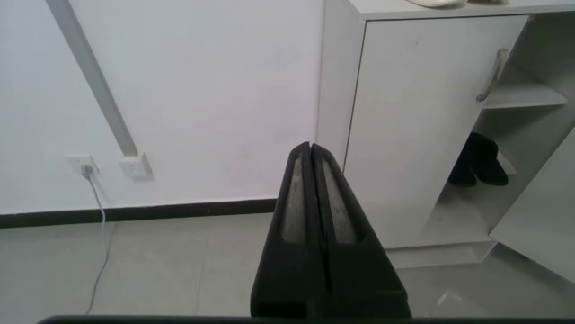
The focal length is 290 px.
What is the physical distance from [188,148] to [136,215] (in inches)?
16.57

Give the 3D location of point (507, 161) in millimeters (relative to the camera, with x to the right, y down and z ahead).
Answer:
(672, -11, 885)

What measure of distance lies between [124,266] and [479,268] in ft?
4.247

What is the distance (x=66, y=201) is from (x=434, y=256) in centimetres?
139.1

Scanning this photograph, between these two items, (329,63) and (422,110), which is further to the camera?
(329,63)

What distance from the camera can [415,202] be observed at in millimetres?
791

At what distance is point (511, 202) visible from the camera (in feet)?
2.857

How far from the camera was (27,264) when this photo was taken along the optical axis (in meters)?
1.086

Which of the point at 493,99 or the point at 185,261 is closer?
the point at 493,99

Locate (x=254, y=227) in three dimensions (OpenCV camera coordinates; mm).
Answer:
(-125, 247, 1175)

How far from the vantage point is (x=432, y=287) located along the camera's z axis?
3.328ft

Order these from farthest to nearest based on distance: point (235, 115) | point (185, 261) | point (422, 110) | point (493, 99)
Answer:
point (185, 261)
point (235, 115)
point (493, 99)
point (422, 110)

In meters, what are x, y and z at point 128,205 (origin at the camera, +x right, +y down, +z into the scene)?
(-0.625, 0.160, 1.160)

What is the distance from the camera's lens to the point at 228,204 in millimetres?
1172

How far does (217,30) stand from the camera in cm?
75.5

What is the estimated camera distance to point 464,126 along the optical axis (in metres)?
0.623

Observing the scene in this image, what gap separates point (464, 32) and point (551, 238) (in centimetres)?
71.9

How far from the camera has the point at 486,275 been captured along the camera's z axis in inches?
40.88

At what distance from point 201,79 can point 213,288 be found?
69.4 cm

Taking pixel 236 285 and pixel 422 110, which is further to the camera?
pixel 236 285

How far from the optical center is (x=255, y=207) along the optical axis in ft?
3.919

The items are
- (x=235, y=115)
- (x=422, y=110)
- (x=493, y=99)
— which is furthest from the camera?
(x=235, y=115)

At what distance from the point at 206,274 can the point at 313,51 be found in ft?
2.706
